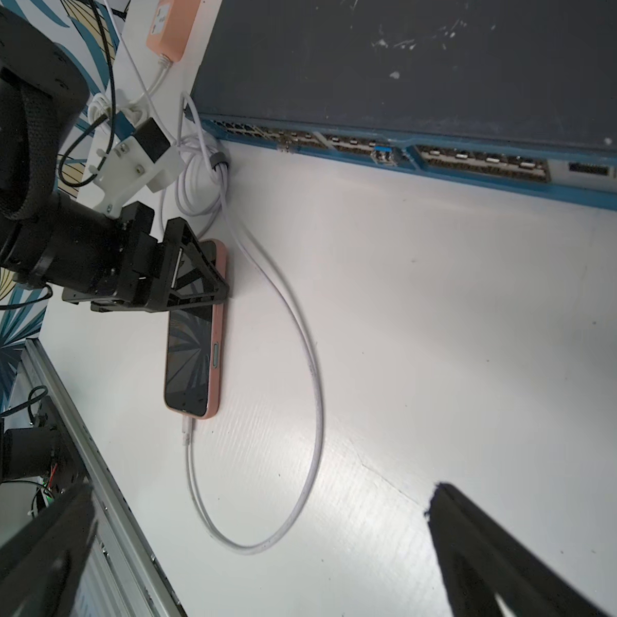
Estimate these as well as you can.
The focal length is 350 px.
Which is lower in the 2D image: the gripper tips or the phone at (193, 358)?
The gripper tips

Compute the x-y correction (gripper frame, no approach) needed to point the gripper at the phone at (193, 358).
Left: 6 centimetres / down: 10 centimetres

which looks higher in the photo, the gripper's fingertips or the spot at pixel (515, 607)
The gripper's fingertips

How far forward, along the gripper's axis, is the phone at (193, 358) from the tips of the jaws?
20 centimetres

